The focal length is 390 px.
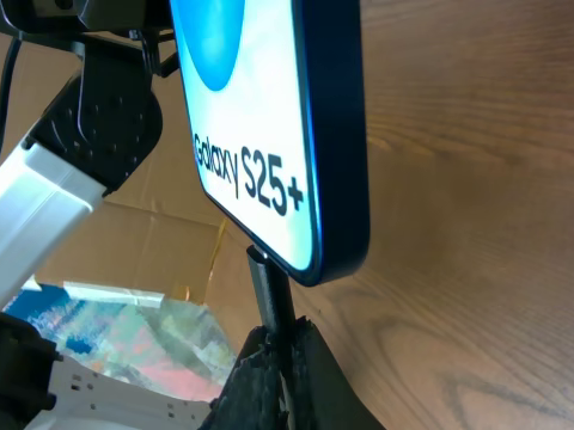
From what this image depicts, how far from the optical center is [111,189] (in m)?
0.233

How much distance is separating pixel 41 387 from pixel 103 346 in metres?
0.740

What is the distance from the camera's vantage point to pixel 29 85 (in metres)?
0.754

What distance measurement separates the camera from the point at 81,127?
209 millimetres

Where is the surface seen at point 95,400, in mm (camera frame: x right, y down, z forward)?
(-173, 167, 341)

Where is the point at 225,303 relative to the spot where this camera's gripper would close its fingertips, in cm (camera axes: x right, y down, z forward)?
(-13.8, 17.0, 79.2)

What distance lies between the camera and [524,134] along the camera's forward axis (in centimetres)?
37.0

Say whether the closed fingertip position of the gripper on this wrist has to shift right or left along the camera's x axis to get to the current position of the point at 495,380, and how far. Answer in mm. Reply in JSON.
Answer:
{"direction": "right", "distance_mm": 185}

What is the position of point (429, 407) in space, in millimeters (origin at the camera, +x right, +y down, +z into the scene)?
(142, 192, 389)

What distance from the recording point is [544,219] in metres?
0.337

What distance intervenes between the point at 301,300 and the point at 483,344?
30.7 centimetres

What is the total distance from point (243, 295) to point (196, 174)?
325 mm

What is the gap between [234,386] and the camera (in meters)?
0.066

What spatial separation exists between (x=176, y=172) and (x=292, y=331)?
0.887 m

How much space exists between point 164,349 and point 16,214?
2.974 feet

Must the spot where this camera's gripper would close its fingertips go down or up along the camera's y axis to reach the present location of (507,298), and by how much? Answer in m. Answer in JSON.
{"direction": "down", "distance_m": 0.039}

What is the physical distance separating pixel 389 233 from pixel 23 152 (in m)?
0.399

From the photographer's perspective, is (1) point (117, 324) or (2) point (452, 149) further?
(1) point (117, 324)

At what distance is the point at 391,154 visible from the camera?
20.52 inches

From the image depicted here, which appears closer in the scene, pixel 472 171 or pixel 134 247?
pixel 472 171

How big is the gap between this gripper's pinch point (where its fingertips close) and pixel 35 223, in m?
0.200

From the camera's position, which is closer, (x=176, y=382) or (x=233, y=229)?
(x=233, y=229)

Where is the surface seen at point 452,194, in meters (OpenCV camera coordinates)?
(0.178, -0.023, 0.423)

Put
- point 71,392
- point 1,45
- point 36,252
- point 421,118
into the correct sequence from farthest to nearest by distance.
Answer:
point 1,45 > point 421,118 > point 71,392 > point 36,252

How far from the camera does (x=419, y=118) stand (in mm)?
492

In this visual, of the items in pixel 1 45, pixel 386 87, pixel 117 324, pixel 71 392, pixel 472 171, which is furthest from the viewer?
pixel 117 324

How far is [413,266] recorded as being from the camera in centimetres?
44.8
